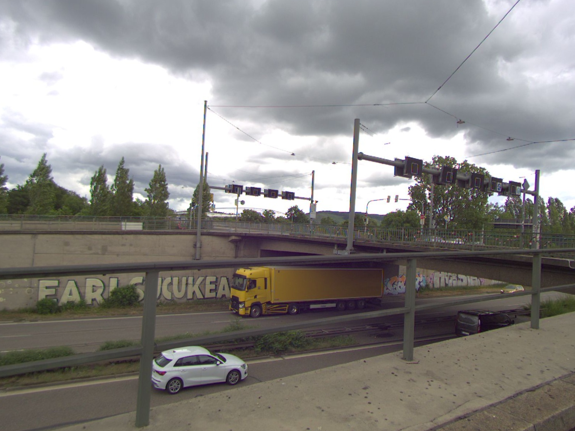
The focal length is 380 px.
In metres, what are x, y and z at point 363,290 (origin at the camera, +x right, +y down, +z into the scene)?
(7.50, 7.23, 38.33)

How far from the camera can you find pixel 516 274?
60.6 feet

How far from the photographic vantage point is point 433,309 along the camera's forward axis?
38.7m

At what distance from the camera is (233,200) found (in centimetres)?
3670

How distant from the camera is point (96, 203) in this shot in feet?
129

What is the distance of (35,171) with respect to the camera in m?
36.7

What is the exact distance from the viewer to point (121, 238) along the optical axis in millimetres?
31217

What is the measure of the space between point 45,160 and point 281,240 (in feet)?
84.5

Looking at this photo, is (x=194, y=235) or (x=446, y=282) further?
(x=446, y=282)

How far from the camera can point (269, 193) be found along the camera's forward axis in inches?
2341

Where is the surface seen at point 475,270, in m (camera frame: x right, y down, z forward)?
(9.66, 2.73, 20.21)

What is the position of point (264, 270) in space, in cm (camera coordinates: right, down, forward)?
(-197, 444, 3199)

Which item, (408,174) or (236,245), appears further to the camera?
(236,245)

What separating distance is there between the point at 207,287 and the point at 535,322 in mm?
29421

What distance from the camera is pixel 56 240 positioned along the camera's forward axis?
93.6ft

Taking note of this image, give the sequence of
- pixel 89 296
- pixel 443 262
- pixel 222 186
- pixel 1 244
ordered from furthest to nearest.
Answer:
pixel 222 186
pixel 89 296
pixel 1 244
pixel 443 262

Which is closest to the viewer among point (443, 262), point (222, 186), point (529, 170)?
point (443, 262)

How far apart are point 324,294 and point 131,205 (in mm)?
27143

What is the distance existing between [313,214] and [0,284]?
46101mm

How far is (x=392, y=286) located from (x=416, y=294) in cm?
307

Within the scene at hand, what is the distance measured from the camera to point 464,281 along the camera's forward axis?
60039 mm

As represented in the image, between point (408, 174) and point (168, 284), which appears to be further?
point (168, 284)

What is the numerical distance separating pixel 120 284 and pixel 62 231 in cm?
604
